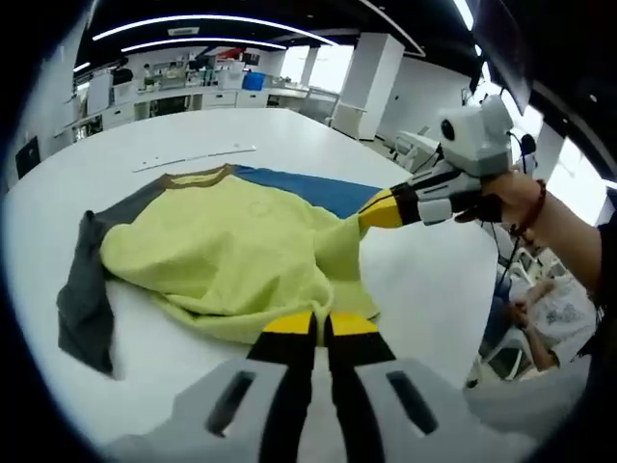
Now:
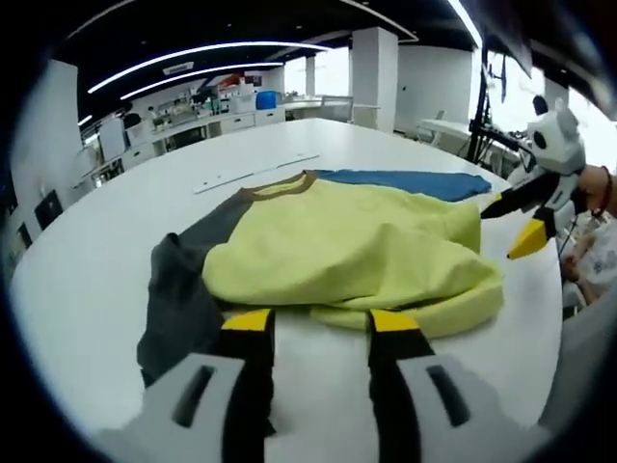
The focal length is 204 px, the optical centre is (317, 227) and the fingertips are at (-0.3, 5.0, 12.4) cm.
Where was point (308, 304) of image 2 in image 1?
[148, 289]
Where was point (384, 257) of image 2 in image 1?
[214, 263]
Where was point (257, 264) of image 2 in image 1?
[129, 248]
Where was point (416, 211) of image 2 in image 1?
[305, 224]
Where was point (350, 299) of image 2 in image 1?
[172, 294]
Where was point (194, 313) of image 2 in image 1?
[88, 277]
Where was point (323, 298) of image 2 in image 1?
[158, 287]
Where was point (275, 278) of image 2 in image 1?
[133, 260]
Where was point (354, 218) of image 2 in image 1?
[234, 220]
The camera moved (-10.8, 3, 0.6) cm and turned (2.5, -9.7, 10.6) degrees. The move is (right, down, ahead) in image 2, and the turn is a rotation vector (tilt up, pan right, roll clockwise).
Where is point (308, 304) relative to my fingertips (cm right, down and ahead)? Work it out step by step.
Match in image 1: (148, 289)
Lens distortion: too large to triangulate
Depth by eye ~ 16.0 cm
Right of the camera ~ -0.8 cm
Down from the camera ~ 6.3 cm
Offset = (right, down, depth) - fingertips = (-0.8, 6.3, 16.0) - (-0.3, 5.0, 12.4) = (-0.5, 1.3, 3.6) cm
Between the fingers? no
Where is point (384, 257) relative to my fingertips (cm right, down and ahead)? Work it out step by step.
Match in image 1: (214, 263)
Lens distortion: too large to triangulate
Depth by eye ~ 16.1 cm
Right of the camera ~ 5.5 cm
Down from the camera ~ 2.4 cm
Offset = (right, down, depth) - fingertips = (5.5, 2.4, 16.1) - (-0.3, 5.0, 12.4) = (5.8, -2.6, 3.7) cm
Between the fingers? no
